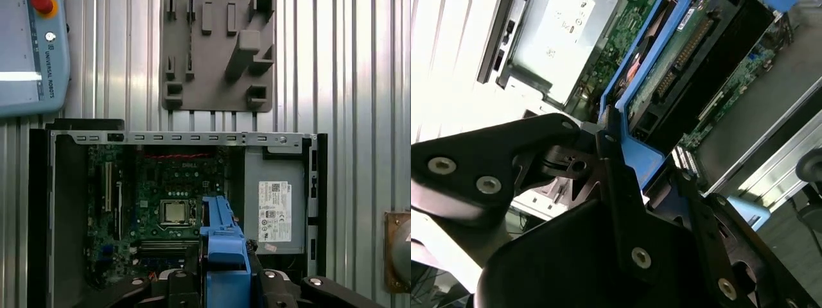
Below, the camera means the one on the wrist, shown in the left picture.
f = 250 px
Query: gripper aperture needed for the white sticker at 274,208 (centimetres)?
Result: around 4.2 cm
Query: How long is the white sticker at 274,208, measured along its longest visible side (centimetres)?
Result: around 7.8 cm
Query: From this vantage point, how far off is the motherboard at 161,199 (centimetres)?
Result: around 45.5 cm
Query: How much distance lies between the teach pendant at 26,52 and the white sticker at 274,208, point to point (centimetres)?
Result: around 47.3 cm
